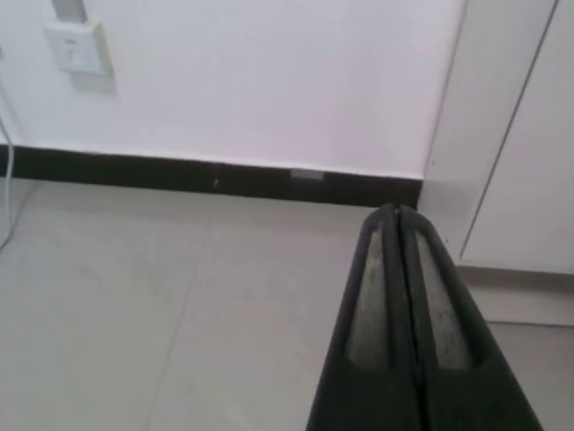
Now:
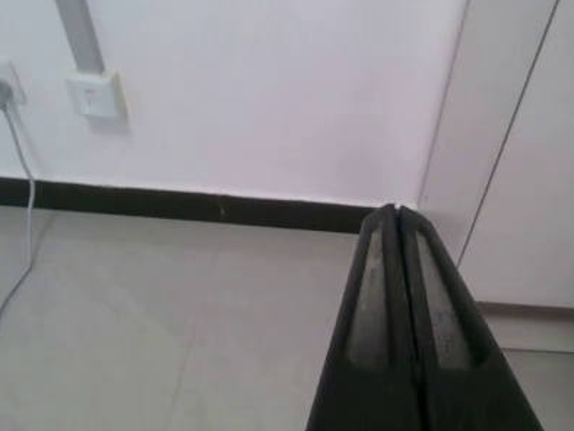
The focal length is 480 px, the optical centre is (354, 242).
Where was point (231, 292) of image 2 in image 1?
[226, 265]
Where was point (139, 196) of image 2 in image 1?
[127, 164]
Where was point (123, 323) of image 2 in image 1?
[108, 296]
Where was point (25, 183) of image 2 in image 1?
[3, 149]
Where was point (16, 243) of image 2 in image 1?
out of view
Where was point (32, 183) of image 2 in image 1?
[11, 149]
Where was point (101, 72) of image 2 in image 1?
[83, 21]
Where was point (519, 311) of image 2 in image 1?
[534, 285]
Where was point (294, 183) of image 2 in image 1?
[293, 149]
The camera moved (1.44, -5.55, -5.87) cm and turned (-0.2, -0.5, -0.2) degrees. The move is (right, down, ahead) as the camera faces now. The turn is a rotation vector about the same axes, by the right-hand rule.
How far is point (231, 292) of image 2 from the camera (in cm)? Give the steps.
Same point in image 1: (226, 265)
Lens distortion: small
Without the rotation = (226, 265) rotated by (0.2, 0.5, 0.2) degrees = (230, 263)
Disparity in y = 263 - 292 = -29 px
Pixels from centre = 263 - 242 = 21 px
Depth = (focal length * move down - pixels from centre * move ahead) / disparity = (480 * (-5.55) - 21 * (-5.87)) / (-29) = (-2664 - (-123.27)) / (-29) = -2540.73 / (-29) = 87.6 cm
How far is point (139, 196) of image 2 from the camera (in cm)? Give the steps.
Same point in image 1: (127, 164)
Lens distortion: small
Without the rotation = (127, 164) rotated by (0.2, 0.5, 0.2) degrees = (132, 162)
Disparity in y = 162 - 196 = -34 px
Pixels from centre = 162 - 242 = -80 px
Depth = (focal length * move down - pixels from centre * move ahead) / disparity = (480 * (-5.55) - (-80) * (-5.87)) / (-34) = (-2664 - 469.6) / (-34) = -3133.6 / (-34) = 92.2 cm
